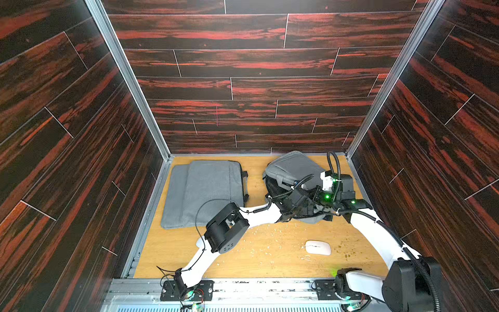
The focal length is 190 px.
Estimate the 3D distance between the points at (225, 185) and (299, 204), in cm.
41.4
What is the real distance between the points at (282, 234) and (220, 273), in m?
0.321
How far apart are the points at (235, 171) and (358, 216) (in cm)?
65.8
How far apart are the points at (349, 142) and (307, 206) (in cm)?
62.0
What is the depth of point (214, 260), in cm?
61.9
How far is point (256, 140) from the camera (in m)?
1.160
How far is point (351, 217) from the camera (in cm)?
58.7
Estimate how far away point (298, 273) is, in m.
0.797
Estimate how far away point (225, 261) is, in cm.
82.3
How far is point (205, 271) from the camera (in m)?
0.639
